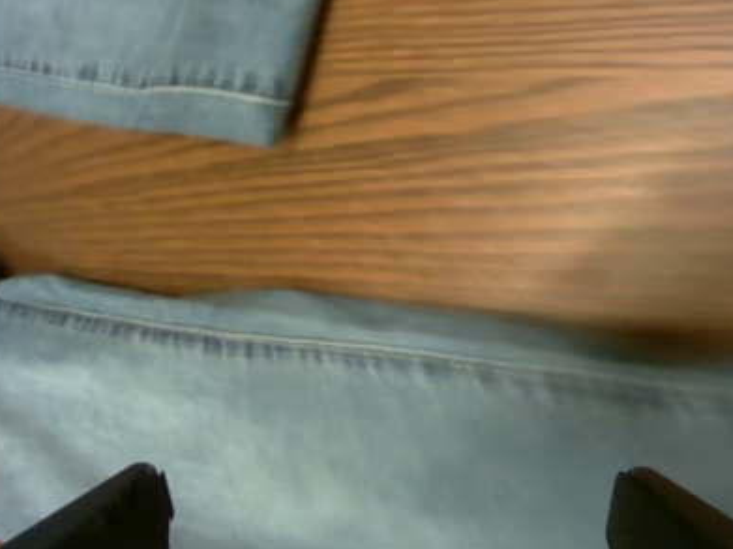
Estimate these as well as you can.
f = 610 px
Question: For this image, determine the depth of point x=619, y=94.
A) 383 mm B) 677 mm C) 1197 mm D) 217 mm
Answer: D

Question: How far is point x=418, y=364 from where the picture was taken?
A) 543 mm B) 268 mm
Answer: B

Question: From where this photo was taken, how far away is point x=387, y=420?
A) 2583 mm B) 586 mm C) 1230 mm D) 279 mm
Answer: D

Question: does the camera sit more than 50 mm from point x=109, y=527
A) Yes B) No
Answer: A

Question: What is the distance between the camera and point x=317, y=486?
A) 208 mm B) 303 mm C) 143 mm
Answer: B

